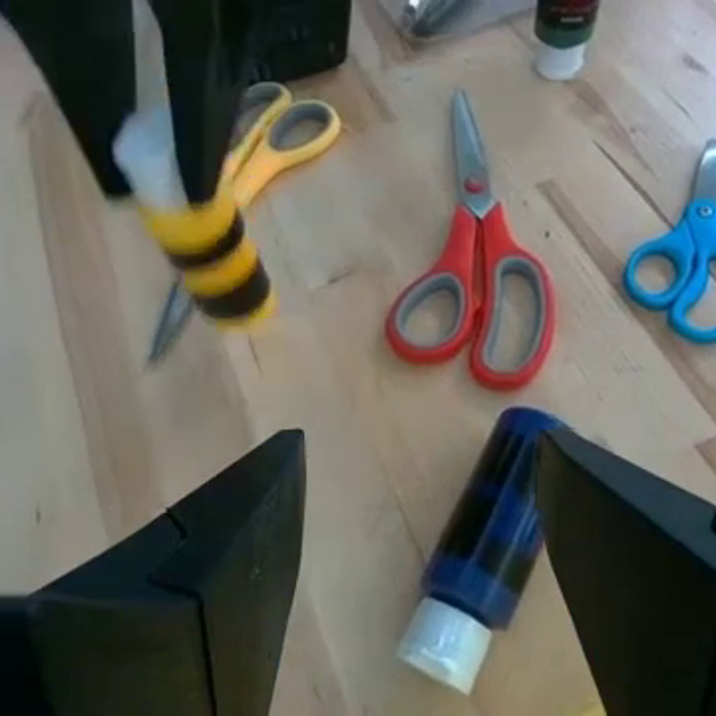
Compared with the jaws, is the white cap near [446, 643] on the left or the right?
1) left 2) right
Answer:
2
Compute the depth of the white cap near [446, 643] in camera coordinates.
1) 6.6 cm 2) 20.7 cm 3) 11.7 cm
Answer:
2
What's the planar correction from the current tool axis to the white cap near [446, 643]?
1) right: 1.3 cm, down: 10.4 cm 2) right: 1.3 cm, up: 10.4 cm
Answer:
1
